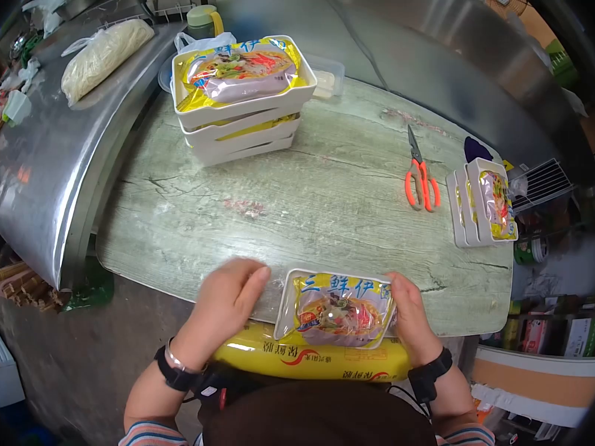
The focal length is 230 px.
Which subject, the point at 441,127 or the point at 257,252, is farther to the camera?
the point at 441,127

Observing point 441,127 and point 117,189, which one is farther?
point 441,127

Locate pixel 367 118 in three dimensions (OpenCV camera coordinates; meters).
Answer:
(0.152, -0.224, 0.442)

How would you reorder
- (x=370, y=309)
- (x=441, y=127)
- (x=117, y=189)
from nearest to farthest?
(x=370, y=309)
(x=117, y=189)
(x=441, y=127)

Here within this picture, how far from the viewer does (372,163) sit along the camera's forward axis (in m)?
0.415

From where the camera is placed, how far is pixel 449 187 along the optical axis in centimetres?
42.2

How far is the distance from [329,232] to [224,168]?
209mm

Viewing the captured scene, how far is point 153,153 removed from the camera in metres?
0.365

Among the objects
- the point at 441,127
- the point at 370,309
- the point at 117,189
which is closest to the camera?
the point at 370,309

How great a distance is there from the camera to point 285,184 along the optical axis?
38.2 centimetres

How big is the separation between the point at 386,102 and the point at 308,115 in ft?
0.686

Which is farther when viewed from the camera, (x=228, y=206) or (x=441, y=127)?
(x=441, y=127)

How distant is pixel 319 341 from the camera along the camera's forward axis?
28.4 centimetres

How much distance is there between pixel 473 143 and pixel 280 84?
22.27 inches

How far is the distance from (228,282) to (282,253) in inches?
4.65

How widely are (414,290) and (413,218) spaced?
15.8cm

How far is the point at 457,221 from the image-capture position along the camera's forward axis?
1.304 ft

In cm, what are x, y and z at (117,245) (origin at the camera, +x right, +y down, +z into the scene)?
(-31.7, 4.0, 31.2)

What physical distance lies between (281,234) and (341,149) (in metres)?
0.197

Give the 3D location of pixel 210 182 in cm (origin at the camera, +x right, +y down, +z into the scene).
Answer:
(-14.8, -6.9, 36.5)

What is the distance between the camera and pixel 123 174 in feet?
1.119

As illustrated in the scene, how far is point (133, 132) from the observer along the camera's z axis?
36.0 centimetres

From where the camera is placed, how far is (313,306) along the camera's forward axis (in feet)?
0.916
